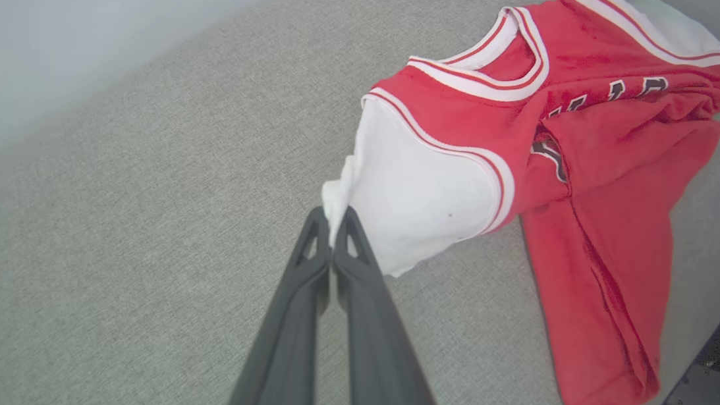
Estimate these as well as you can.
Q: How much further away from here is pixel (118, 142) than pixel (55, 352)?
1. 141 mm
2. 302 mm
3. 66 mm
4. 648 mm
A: 3.
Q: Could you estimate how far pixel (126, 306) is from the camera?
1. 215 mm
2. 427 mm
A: 1.
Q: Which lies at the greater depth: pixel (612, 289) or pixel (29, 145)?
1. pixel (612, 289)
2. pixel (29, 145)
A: 2.
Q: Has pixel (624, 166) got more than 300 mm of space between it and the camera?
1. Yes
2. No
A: 2.
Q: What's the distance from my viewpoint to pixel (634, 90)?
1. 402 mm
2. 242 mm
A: 2.
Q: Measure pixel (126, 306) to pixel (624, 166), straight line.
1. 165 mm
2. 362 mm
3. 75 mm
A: 2.
